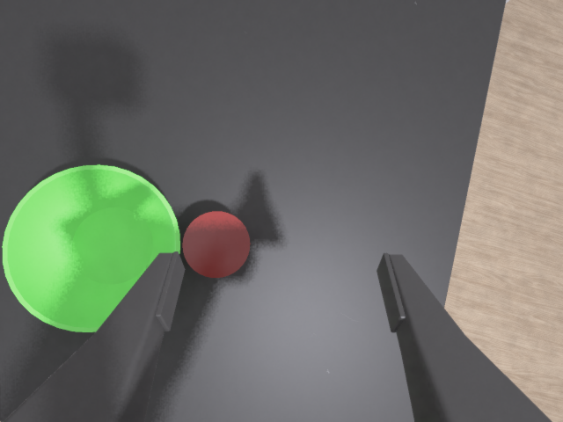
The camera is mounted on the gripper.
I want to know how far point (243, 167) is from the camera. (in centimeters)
It's 27.4cm away.
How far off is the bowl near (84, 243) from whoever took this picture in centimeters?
About 24.8cm from the camera.
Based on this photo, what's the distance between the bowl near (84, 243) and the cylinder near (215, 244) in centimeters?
Around 10.7cm, point to point.
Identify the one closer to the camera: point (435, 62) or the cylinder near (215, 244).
The cylinder near (215, 244), I think.
